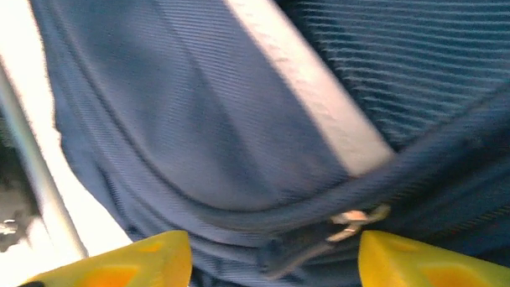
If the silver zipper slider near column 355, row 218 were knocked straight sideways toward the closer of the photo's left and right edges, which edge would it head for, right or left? Right
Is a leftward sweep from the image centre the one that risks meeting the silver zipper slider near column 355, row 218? No
